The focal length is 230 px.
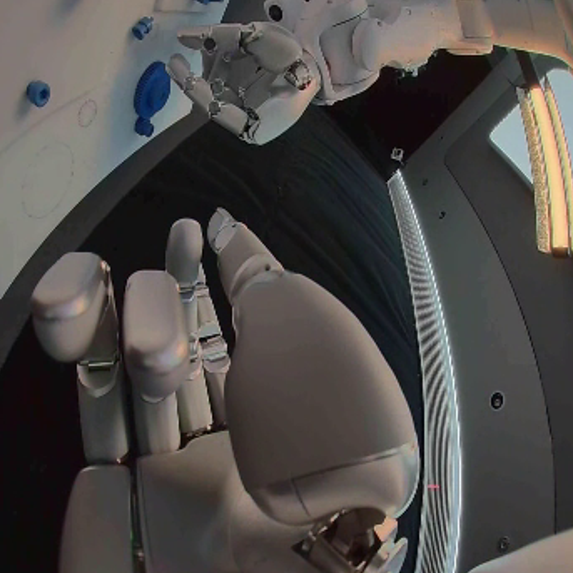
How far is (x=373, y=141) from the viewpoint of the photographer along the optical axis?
267.6cm

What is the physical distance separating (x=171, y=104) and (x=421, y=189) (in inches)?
106.09

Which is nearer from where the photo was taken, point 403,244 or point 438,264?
point 438,264

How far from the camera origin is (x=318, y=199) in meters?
1.35

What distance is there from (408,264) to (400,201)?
2.964ft

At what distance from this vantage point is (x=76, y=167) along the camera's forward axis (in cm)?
14.8

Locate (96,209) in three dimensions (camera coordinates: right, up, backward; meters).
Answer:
(-0.256, 0.089, -0.228)

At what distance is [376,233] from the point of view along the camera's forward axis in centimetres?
172.8

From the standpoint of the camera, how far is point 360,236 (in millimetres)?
1486

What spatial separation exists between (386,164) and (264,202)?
97.86 inches

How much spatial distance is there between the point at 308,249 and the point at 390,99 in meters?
2.68

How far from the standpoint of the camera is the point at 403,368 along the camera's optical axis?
1.17 meters

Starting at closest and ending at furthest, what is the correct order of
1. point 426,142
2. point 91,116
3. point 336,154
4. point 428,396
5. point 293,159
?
1. point 91,116
2. point 428,396
3. point 293,159
4. point 336,154
5. point 426,142

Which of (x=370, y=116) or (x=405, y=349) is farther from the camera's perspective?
(x=370, y=116)

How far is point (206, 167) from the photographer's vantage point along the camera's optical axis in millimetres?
884

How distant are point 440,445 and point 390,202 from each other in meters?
2.13

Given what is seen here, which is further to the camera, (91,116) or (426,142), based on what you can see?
(426,142)

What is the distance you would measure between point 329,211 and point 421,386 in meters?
1.05

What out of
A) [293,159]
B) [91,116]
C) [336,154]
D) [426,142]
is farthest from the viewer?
[426,142]

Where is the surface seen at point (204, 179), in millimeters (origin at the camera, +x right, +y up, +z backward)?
(-329, 360, -847)

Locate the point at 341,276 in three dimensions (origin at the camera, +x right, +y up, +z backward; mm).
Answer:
(281, 42, -1133)

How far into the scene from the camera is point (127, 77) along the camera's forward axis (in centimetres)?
15.5

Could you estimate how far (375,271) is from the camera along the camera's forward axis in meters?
1.40
